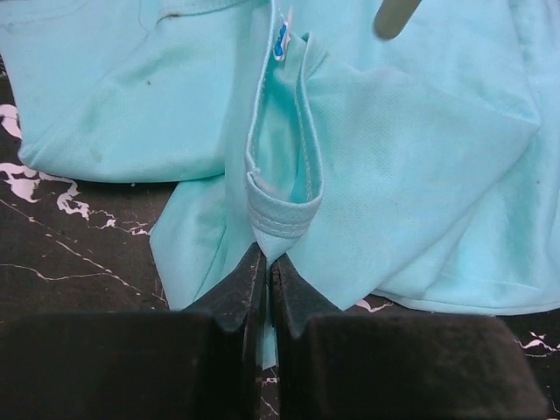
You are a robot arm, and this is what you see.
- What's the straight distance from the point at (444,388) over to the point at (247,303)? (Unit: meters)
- Looks like 0.061 m.
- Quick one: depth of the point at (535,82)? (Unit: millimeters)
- Close to 236 mm.
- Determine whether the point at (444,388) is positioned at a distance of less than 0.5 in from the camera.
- no
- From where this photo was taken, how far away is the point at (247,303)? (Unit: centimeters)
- Somewhere near 8.6 cm.
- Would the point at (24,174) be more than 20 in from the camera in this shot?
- no
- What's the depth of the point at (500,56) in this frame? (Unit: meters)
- I'd say 0.220 m.
